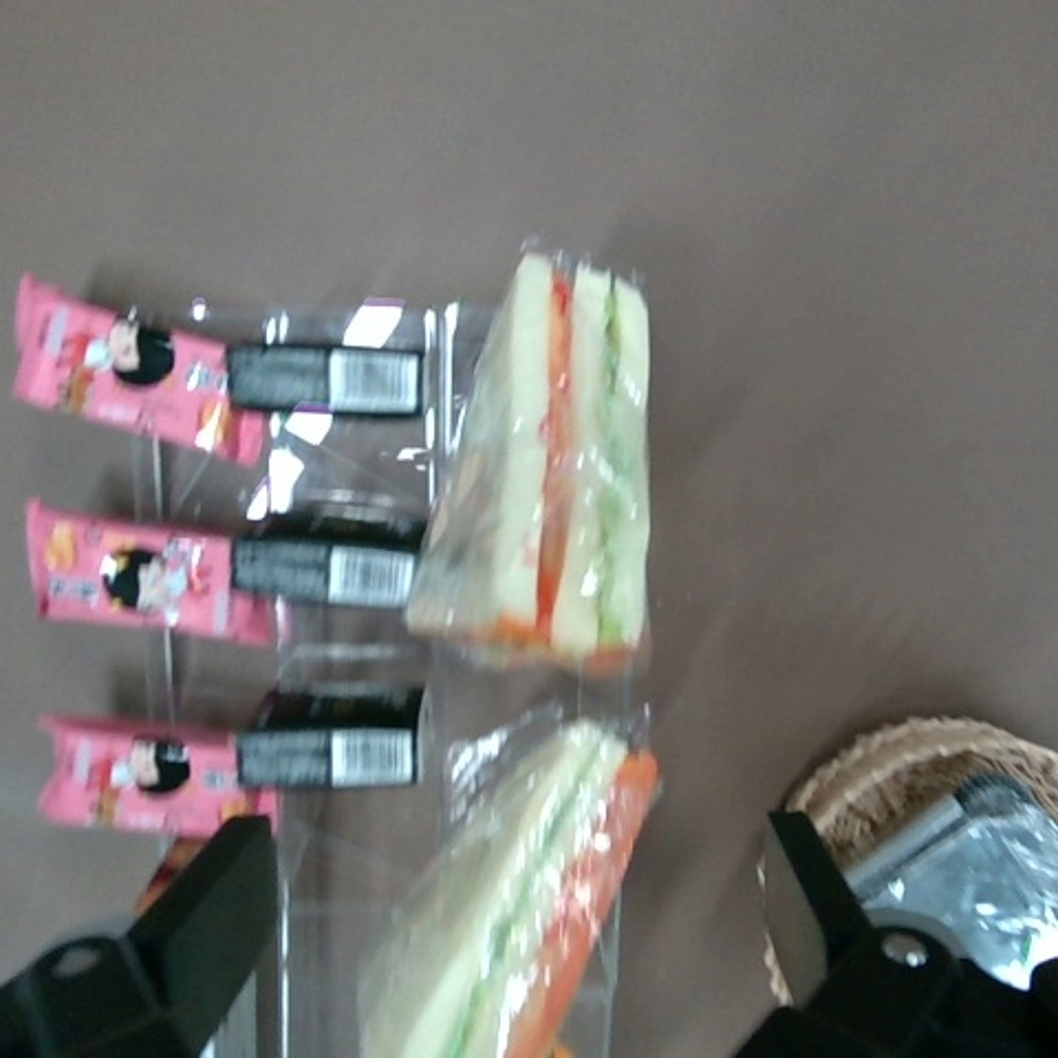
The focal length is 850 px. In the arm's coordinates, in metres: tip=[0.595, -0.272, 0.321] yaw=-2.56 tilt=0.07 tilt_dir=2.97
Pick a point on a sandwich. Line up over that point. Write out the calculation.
Sandwich: at (538, 534)
Where the gripper would land: (535, 522)
Offset right in the picture ≈ 0.003 m
Offset up in the picture ≈ 0.037 m
Picture right, in the arm's axes = (cos(yaw), sin(yaw)) = (cos(-2.56), sin(-2.56)) = (-0.836, -0.549)
Picture up, in the arm's axes = (-sin(yaw), cos(yaw)) = (0.549, -0.836)
Move = offset right × picture right + offset up × picture up = 0.003 × (-0.836, -0.549) + 0.037 × (0.549, -0.836) = (0.018, -0.033) m
Goal = tip + move = (0.595, -0.272) + (0.018, -0.033) = (0.613, -0.305) m
Distance to move = √(0.018² + (-0.033)²) = 0.038 m
Lined up before the move (within 0.02 m)? 0.038 ≥ 0.02, so no
